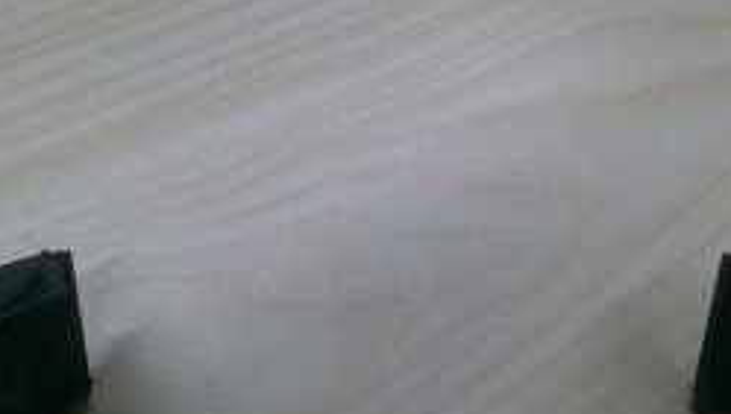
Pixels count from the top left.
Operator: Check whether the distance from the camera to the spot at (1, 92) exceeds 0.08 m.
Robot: Yes.
